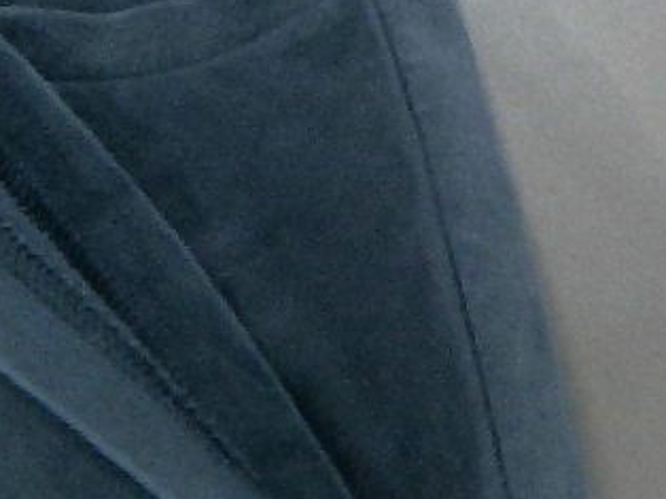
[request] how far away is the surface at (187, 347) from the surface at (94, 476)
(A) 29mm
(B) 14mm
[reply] (A) 29mm
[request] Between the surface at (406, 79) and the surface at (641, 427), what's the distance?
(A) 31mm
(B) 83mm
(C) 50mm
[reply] (B) 83mm
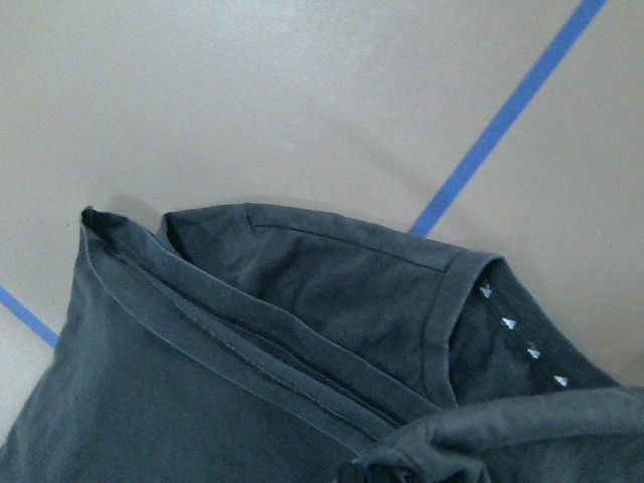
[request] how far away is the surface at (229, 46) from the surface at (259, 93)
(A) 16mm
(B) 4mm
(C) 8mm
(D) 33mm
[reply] (D) 33mm
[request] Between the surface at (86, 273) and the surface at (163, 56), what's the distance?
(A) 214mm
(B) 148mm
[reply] (B) 148mm
